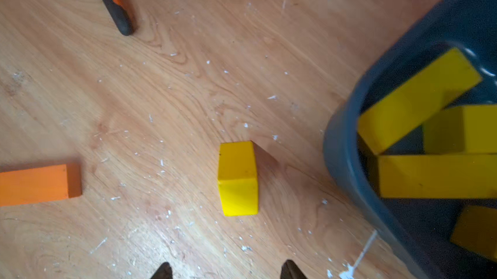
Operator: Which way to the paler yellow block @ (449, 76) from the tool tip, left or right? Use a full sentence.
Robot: In this image, the paler yellow block @ (449, 76) sits on the gripper's right.
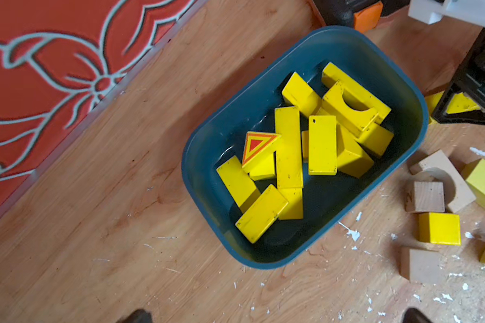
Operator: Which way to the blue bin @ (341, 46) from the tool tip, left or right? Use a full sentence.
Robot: In this image, the blue bin sits on the gripper's right.
